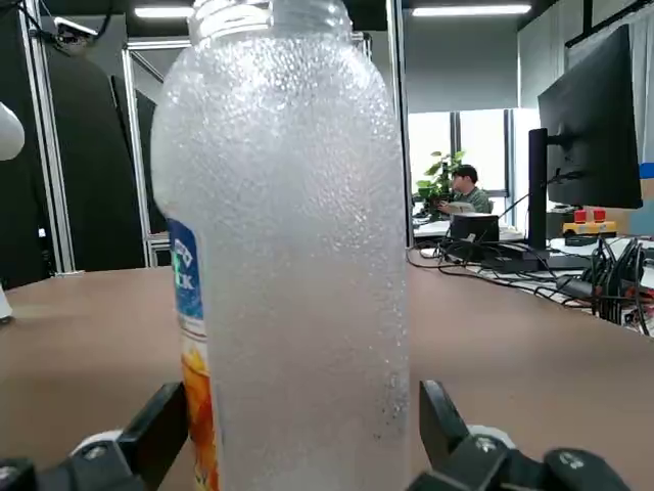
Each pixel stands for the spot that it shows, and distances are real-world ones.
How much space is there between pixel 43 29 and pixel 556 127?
1.44 meters

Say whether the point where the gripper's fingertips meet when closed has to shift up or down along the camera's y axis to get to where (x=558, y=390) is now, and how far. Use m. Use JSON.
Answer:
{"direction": "down", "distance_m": 0.071}

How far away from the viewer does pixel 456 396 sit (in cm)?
34.8

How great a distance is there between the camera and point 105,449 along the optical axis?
0.321ft

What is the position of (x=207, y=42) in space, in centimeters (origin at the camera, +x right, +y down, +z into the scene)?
(-3.4, -5.8, 11.1)

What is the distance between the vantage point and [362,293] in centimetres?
11.7

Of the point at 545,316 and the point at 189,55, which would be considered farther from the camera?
the point at 545,316

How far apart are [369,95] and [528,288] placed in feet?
2.27

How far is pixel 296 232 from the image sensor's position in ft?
0.36

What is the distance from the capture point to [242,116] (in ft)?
0.35

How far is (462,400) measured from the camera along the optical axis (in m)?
0.34

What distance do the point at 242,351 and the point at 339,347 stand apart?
0.03 meters

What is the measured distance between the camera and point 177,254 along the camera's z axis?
0.12m

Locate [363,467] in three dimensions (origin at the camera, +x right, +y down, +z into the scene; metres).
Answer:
(0.011, 0.068, 0.121)

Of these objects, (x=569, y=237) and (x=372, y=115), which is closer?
(x=372, y=115)

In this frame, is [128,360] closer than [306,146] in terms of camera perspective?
No

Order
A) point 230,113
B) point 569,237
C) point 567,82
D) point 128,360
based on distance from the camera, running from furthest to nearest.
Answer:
point 569,237
point 567,82
point 128,360
point 230,113

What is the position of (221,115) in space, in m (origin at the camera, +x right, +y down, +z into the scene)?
(-0.029, -0.036, 0.106)

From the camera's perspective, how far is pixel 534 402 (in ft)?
1.08

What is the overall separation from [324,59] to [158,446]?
0.401 feet

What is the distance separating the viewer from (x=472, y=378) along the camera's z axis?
0.38m

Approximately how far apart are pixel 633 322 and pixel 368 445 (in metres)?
0.54

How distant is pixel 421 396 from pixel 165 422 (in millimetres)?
83

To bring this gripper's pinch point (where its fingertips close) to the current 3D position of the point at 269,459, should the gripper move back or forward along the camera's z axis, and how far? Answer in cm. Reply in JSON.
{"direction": "back", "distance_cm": 3.9}

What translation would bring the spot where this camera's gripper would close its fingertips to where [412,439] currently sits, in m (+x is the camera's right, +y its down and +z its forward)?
(0.072, 0.090, 0.140)

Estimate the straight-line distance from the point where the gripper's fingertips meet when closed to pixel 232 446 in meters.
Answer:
0.04

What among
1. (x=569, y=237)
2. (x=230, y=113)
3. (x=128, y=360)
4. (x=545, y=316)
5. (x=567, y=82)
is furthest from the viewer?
(x=569, y=237)
